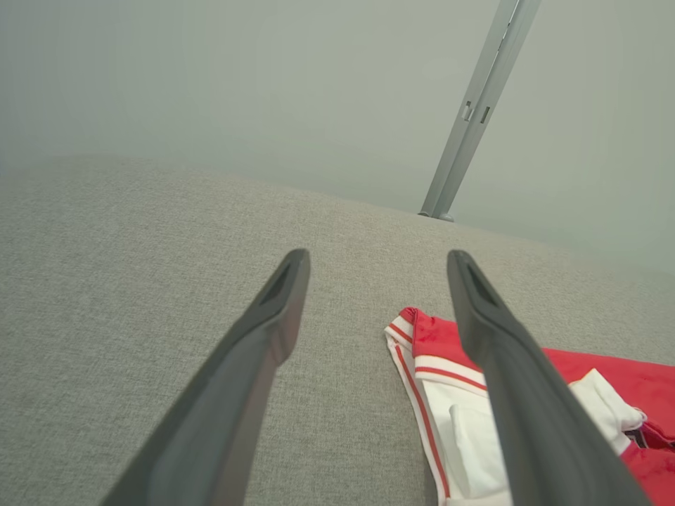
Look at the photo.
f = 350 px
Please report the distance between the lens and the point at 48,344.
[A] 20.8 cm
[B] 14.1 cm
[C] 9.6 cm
A
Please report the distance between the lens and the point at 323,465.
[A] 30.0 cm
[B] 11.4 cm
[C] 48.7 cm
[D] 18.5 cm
D
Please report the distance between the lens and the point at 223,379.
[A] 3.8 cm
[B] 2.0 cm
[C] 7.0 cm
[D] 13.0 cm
C
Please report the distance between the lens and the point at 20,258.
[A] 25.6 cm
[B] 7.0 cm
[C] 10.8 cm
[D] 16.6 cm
A
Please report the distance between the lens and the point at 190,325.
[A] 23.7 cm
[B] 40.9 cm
A
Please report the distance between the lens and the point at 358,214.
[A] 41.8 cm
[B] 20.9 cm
A
